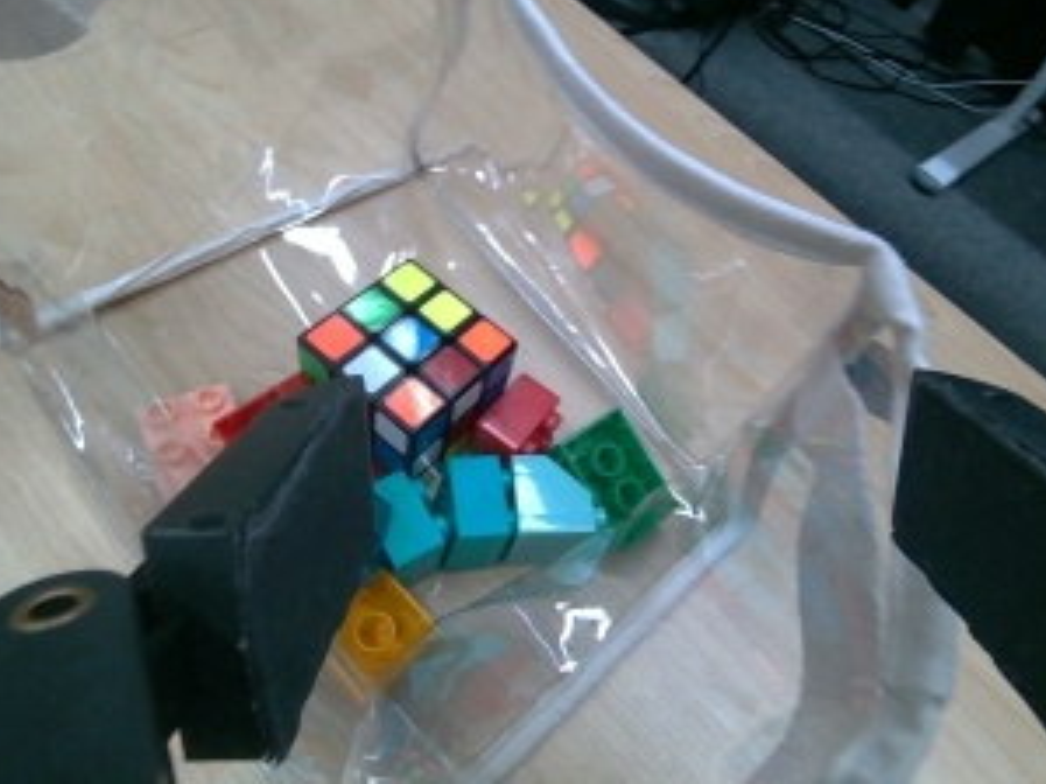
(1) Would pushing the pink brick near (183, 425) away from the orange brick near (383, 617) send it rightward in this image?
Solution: no
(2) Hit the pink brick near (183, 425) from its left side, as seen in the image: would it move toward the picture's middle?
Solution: yes
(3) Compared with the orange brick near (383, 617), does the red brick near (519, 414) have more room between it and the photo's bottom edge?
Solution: yes
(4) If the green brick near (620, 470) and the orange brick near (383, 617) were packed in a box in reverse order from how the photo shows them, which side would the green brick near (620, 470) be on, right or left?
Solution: left
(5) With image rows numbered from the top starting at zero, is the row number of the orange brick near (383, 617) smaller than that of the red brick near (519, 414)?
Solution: no
